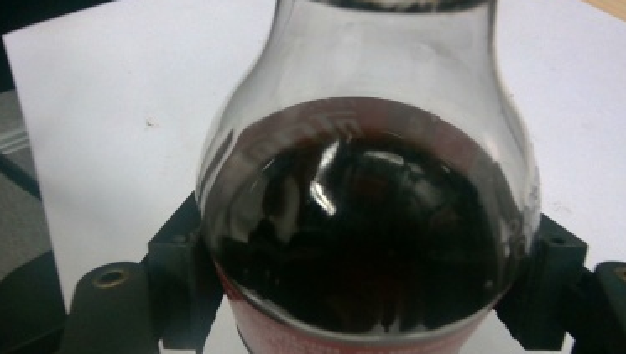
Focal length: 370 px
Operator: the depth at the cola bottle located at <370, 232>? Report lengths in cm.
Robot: 6.6 centimetres.
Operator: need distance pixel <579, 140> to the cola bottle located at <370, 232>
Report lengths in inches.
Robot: 10.2 inches.
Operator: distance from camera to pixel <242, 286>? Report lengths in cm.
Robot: 7.0 centimetres.
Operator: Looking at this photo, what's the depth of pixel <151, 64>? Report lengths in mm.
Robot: 322 millimetres.
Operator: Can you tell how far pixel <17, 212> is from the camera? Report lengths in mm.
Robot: 1060 millimetres.
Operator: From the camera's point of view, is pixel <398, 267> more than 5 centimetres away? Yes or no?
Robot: Yes.
